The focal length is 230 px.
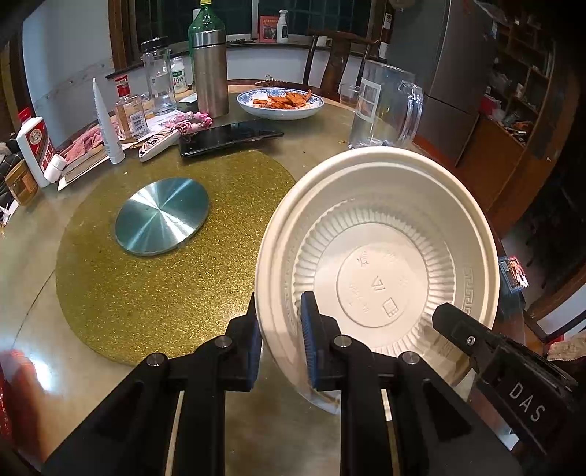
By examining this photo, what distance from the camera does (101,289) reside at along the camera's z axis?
0.170 metres

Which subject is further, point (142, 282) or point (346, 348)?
point (142, 282)

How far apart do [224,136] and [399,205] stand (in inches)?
11.29

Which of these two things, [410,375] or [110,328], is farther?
[110,328]

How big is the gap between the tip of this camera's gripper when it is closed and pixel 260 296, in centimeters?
4.0

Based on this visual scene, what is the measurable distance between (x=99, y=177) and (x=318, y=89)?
71.3 centimetres

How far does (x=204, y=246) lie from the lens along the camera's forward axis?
21.1cm

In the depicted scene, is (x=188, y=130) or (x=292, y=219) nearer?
(x=292, y=219)

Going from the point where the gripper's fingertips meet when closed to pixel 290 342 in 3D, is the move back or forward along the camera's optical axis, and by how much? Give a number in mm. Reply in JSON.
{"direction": "back", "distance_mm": 41}

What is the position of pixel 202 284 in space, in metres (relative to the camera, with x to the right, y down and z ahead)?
(-0.070, 0.039, 0.187)

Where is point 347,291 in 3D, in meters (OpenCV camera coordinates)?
(0.042, 0.033, 0.138)

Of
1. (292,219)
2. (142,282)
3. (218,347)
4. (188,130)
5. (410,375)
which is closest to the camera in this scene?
(410,375)

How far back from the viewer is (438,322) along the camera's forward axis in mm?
110

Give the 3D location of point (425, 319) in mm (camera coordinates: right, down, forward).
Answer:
(101, 56, 128)

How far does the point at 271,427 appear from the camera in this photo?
0.134 meters

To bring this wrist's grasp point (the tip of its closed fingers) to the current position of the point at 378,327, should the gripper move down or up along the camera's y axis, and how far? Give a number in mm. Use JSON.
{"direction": "down", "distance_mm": 23}

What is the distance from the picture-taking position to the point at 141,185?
26.2 centimetres

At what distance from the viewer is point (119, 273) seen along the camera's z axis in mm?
183

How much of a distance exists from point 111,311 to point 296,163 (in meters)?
0.315

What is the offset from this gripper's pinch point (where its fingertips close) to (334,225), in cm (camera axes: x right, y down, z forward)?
(3.4, -4.4, 1.2)

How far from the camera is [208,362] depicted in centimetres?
6.7

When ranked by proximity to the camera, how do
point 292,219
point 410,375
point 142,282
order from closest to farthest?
point 410,375 → point 292,219 → point 142,282

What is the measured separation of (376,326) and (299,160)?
11.02 inches

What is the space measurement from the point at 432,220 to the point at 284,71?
5.024 ft

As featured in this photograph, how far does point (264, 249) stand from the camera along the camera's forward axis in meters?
0.098

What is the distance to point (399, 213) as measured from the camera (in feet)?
0.468

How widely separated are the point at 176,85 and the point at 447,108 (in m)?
1.416
